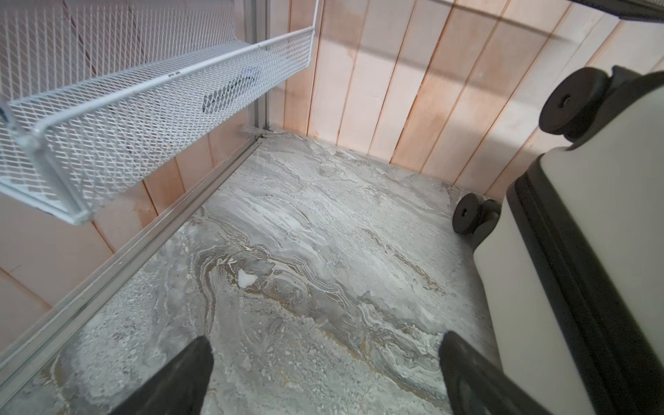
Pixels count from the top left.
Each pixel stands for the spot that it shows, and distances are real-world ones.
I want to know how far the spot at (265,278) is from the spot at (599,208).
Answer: ~0.280 metres.
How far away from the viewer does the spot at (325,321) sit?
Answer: ~0.233 metres.
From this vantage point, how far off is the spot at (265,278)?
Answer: ~0.252 metres.
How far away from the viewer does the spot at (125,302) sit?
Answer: ~0.213 metres.
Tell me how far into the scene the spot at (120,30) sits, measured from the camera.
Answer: ~0.213 metres.
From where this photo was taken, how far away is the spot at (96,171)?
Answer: ~0.114 metres.
